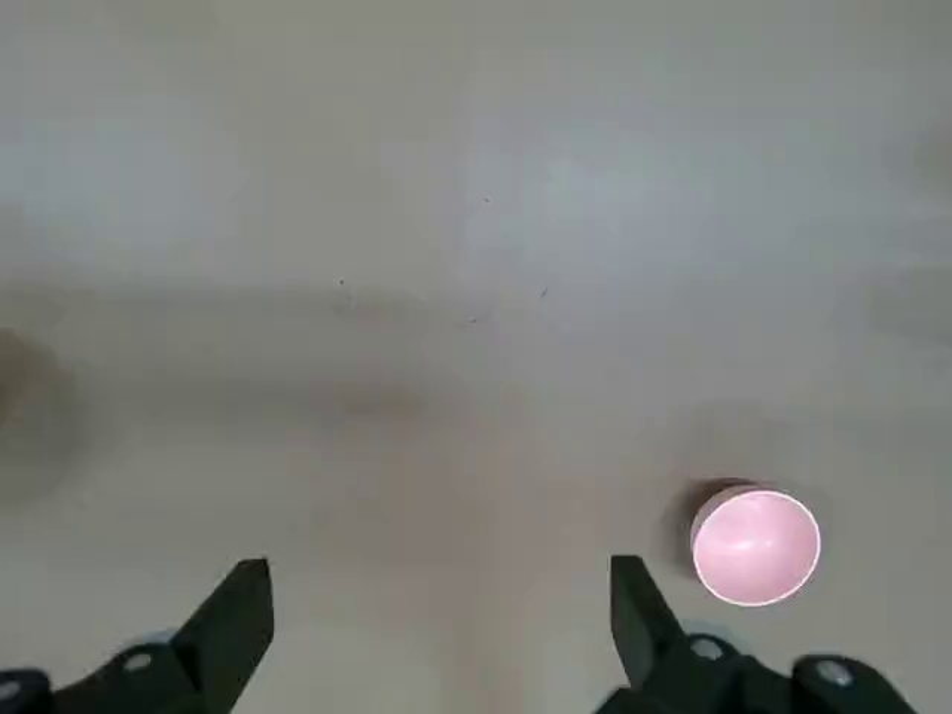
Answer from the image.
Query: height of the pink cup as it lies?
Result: Its top is 3.2 cm up.
